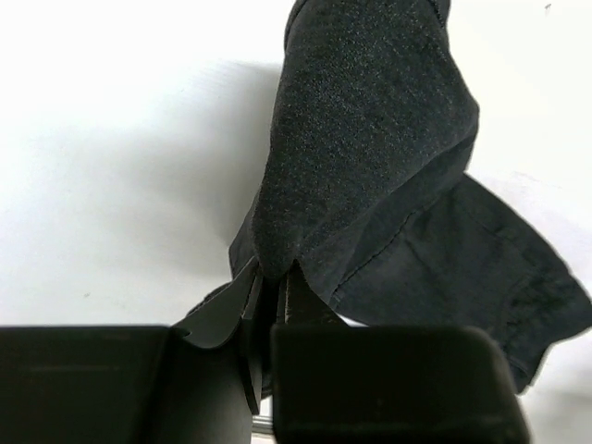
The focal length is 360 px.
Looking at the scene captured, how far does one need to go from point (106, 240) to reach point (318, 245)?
0.270 metres

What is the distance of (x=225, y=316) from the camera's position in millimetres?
86

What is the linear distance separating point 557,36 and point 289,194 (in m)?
0.363

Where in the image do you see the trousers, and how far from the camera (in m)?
(371, 166), 0.161 m

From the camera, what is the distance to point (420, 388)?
0.101ft

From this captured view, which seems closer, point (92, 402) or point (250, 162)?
point (92, 402)

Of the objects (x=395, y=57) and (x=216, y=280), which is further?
(x=216, y=280)

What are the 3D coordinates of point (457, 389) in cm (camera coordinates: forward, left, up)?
(3.1, -1.4, -1.4)

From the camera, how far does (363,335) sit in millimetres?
34

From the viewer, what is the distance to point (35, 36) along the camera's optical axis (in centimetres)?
28.5

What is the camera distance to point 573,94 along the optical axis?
0.362 metres

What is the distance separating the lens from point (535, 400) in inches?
20.81

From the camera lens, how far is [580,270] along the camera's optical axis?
0.448m

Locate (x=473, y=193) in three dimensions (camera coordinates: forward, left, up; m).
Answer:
(0.380, -0.194, 0.033)

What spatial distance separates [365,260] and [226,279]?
0.486ft

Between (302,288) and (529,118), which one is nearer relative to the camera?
(302,288)

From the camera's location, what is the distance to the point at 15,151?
1.029 feet

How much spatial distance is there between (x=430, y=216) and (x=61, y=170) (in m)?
0.359
